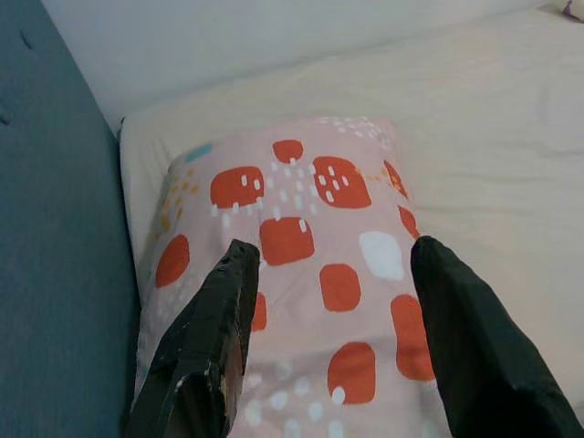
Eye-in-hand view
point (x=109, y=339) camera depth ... 402 millimeters
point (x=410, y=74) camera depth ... 864 millimeters
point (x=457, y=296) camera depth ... 79 millimeters
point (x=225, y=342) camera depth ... 71 millimeters
